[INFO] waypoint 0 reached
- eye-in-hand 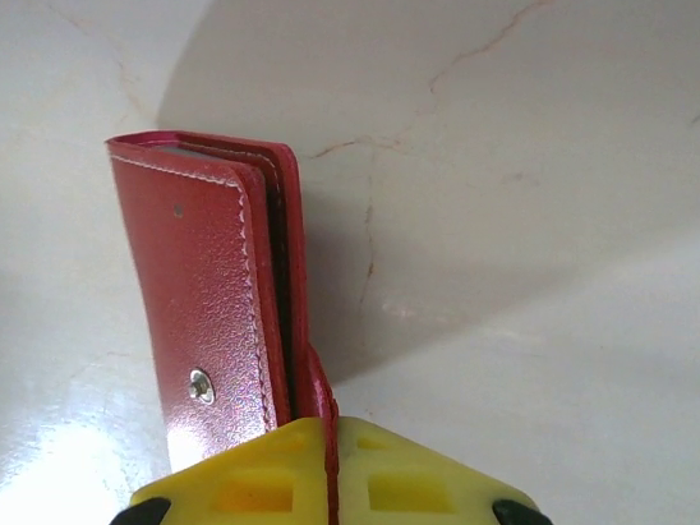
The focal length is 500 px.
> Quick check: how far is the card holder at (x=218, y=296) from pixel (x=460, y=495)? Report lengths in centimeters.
~5.5 centimeters
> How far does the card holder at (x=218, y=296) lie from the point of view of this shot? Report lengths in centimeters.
~9.5 centimeters
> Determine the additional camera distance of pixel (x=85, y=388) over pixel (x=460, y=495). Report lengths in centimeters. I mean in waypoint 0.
~11.8 centimeters
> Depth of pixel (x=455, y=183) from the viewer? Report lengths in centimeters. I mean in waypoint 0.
~12.4 centimeters
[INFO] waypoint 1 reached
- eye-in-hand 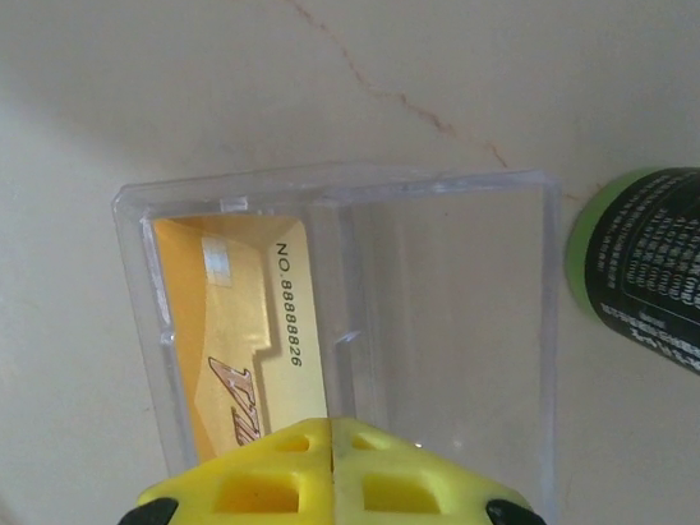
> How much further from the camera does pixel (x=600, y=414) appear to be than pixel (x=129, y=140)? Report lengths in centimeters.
~4.1 centimeters
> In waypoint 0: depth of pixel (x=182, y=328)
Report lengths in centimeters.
~11.3 centimeters
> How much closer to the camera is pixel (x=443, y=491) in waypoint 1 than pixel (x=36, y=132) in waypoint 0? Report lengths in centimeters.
8.0 centimeters
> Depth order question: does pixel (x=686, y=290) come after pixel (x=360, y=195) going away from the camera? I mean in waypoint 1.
No
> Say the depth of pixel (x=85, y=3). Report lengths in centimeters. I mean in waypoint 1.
~11.4 centimeters
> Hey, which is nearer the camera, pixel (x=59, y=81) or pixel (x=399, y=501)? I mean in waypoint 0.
Pixel (x=399, y=501)
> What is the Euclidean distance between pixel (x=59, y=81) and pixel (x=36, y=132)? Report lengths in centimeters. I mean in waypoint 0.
~1.9 centimeters
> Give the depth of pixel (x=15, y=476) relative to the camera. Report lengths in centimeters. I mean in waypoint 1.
~13.7 centimeters
